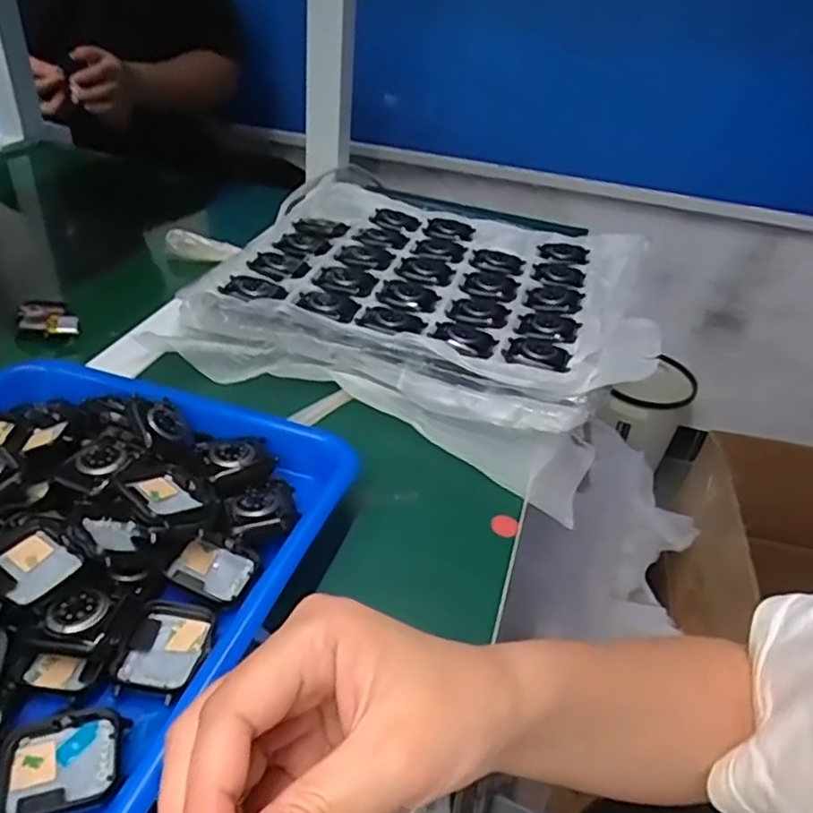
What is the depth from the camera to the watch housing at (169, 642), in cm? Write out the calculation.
Edge pixels: (191, 604), (141, 688)
Physical size across the line of sight ≈ 4.3 cm
Apparent size = √((191 - 141)² + (688 - 604)²) = 98 px
Focal length ≈ 660 px
Distance = focal length × physical size / apparent size = 660 × 4.3 / 98 = 29.0 cm
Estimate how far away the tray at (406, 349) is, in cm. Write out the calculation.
Edge pixels: (182, 290), (592, 459)
Physical size across the line of sight ≈ 35.4 cm
Apparent size = √((592 - 182)² + (459 - 290)²) = 443 px
Distance = focal length × physical size / apparent size = 660 × 35.4 / 443 = 52.7 cm
